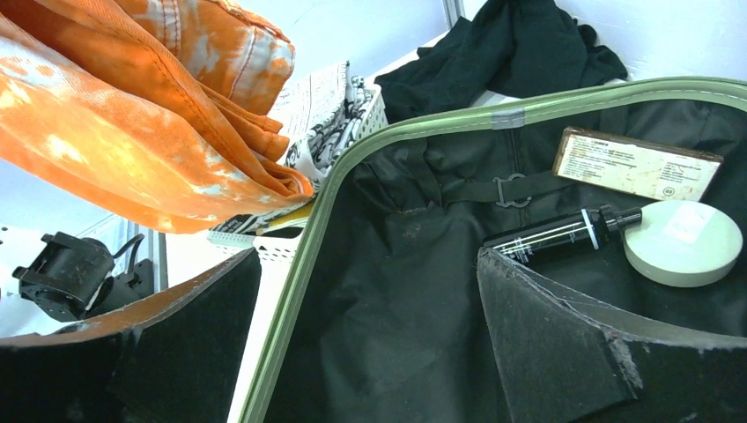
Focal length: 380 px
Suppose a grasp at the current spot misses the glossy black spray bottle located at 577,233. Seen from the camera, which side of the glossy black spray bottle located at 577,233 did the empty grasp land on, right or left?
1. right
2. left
2
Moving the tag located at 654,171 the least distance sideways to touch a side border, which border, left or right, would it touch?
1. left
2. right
2
